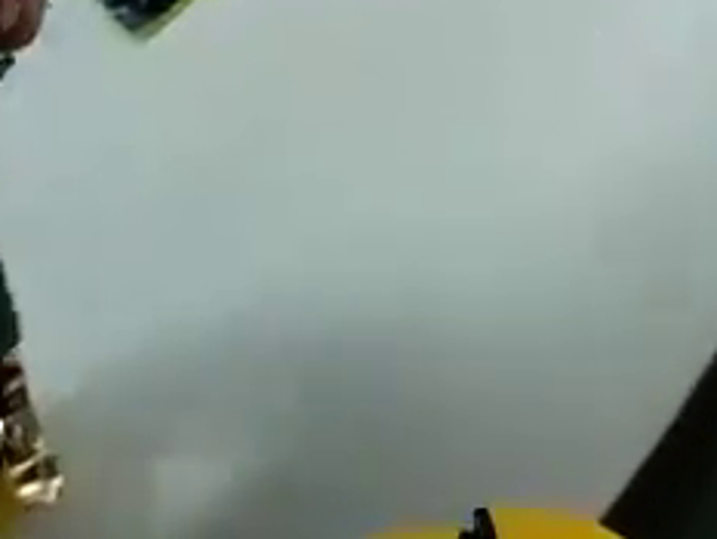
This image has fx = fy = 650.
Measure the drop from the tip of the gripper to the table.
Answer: 0.035 m.
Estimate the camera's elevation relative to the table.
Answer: 0.164 m.
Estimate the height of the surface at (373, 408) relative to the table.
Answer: 0.000 m.
